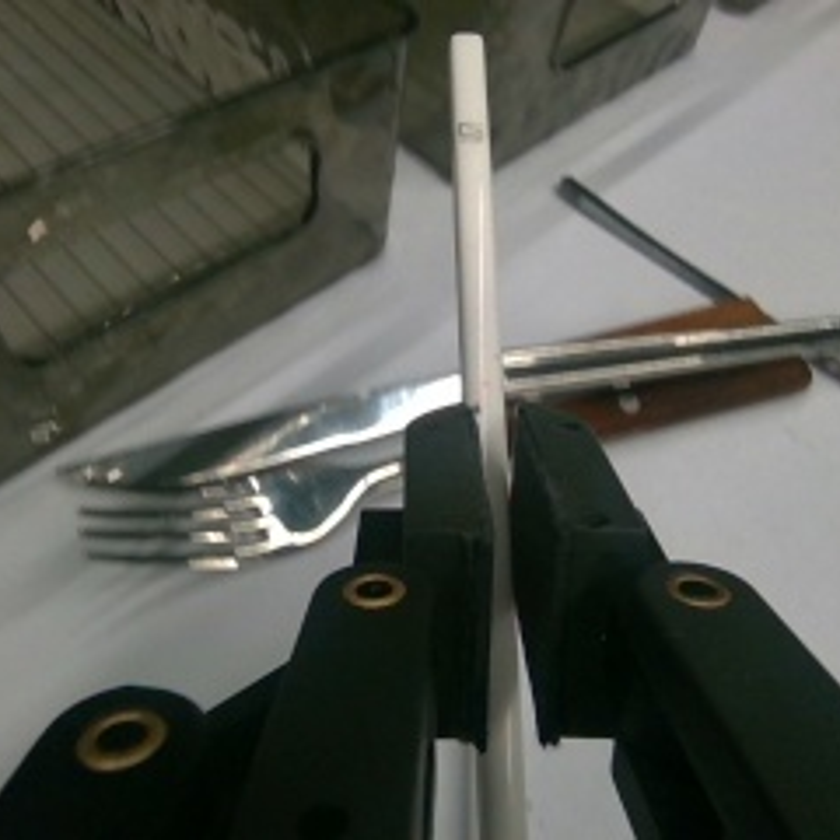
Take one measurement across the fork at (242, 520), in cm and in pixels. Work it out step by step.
True span ≈ 7.4 cm
Endpoints: (90, 553), (387, 489)
Span in pixels = √((387 - 90)² + (553 - 489)²) = 304 px
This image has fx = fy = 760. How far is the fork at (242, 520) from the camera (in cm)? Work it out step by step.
Distance from the camera = focal length · true span / span in pixels = 760 · 7.4 / 304 = 18.5 cm
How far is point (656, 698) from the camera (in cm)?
6.5
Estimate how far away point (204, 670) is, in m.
0.170
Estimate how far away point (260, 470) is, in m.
0.194
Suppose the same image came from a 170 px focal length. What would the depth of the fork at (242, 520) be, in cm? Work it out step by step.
Distance from the camera = focal length · true span / span in pixels = 170 · 7.4 / 304 = 4.1 cm
